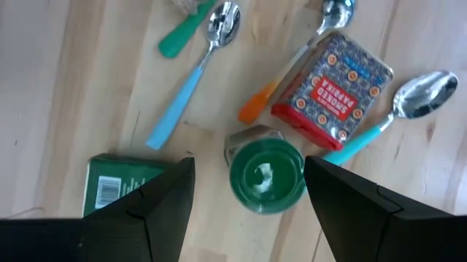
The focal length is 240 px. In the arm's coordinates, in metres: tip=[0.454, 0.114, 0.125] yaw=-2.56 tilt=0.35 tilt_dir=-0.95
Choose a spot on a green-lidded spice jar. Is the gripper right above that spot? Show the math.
Green-lidded spice jar: pixel (266, 177)
Going straight down, the gripper lands at: (252, 162)
Offset right in the picture ≈ 0.008 m
Offset up in the picture ≈ -0.009 m
Picture right, in the arm's axes = (cos(yaw), sin(yaw)) = (cos(-2.56), sin(-2.56)) = (-0.836, -0.549)
Picture up, in the arm's axes = (-sin(yaw), cos(yaw)) = (0.549, -0.836)
Move = offset right × picture right + offset up × picture up = 0.008 × (-0.836, -0.549) + (-0.009) × (0.549, -0.836) = (-0.012, 0.003) m
New position = tip + move = (0.454, 0.114) + (-0.012, 0.003) = (0.442, 0.117) m
Distance to move = √((-0.012)² + 0.003²) = 0.012 m
Lined up (within 0.02 m)? 0.012 < 0.02, so yes
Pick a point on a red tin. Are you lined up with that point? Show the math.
Red tin: pixel (334, 86)
Going straight down, the gripper lands at: (252, 162)
Offset right in the picture ≈ 0.072 m
Offset up in the picture ≈ 0.053 m
Picture right, in the arm's axes = (cos(yaw), sin(yaw)) = (cos(-2.56), sin(-2.56)) = (-0.836, -0.549)
Picture up, in the arm's axes = (-sin(yaw), cos(yaw)) = (0.549, -0.836)
Move = offset right × picture right + offset up × picture up = 0.072 × (-0.836, -0.549) + 0.053 × (0.549, -0.836) = (-0.031, -0.084) m
New position = tip + move = (0.454, 0.114) + (-0.031, -0.084) = (0.423, 0.030) m
Distance to move = √((-0.031)² + (-0.084)²) = 0.090 m
Lined up (within 0.02 m)? 0.090 ≥ 0.02, so no
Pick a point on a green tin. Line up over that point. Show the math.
Green tin: pixel (117, 188)
Going straight down, the gripper lands at: (252, 162)
Offset right in the picture ≈ -0.113 m
Offset up in the picture ≈ -0.034 m
Picture right, in the arm's axes = (cos(yaw), sin(yaw)) = (cos(-2.56), sin(-2.56)) = (-0.836, -0.549)
Picture up, in the arm's axes = (-sin(yaw), cos(yaw)) = (0.549, -0.836)
Move = offset right × picture right + offset up × picture up = -0.113 × (-0.836, -0.549) + (-0.034) × (0.549, -0.836) = (0.076, 0.090) m
New position = tip + move = (0.454, 0.114) + (0.076, 0.090) = (0.530, 0.204) m
Distance to move = √(0.076² + 0.090²) = 0.118 m
Lined up before moving (within 0.02 m)? 0.118 ≥ 0.02, so no
